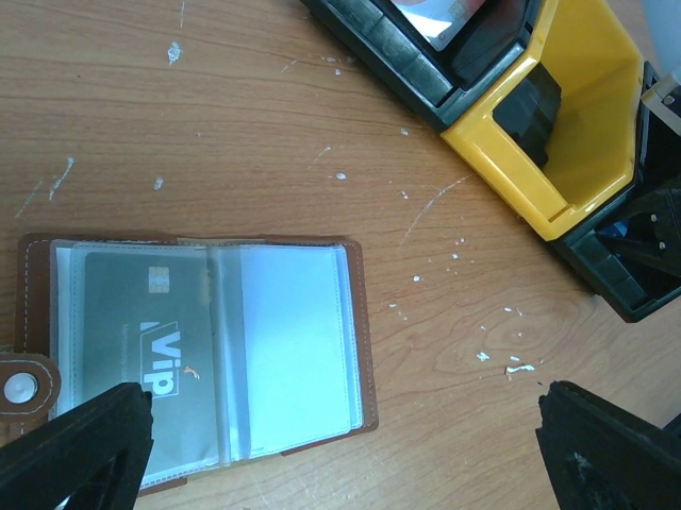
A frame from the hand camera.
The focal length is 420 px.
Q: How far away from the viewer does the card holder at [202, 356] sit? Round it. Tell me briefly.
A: 18 centimetres.
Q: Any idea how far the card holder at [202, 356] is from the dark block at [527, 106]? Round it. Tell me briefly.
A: Close to 32 centimetres.
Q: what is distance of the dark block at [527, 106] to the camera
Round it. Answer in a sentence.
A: It's roughly 35 centimetres from the lens.
